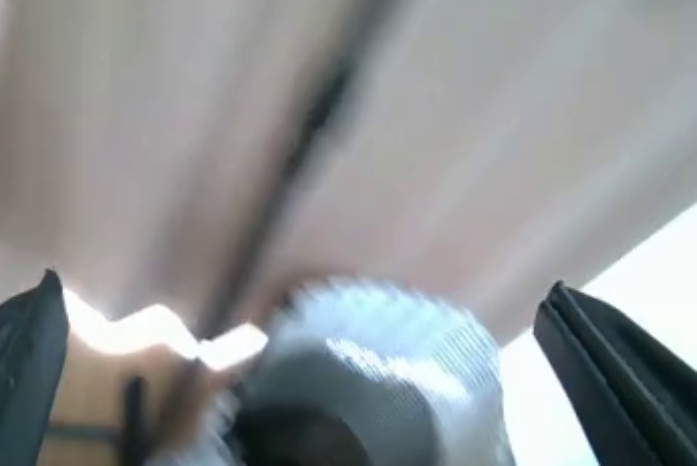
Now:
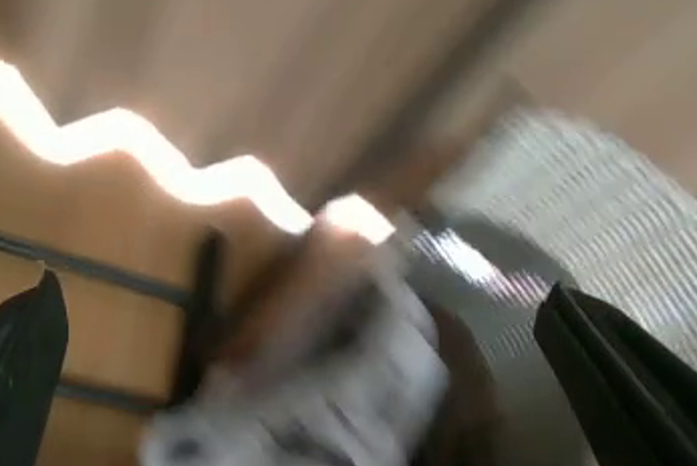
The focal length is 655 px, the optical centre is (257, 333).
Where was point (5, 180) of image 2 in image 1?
out of view
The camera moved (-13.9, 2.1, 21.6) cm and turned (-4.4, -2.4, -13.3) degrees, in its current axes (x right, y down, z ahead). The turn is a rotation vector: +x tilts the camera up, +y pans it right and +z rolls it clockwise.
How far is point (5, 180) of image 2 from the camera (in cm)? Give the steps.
In image 1: out of view, so can't triangulate
Estimated depth ≈ 78.8 cm
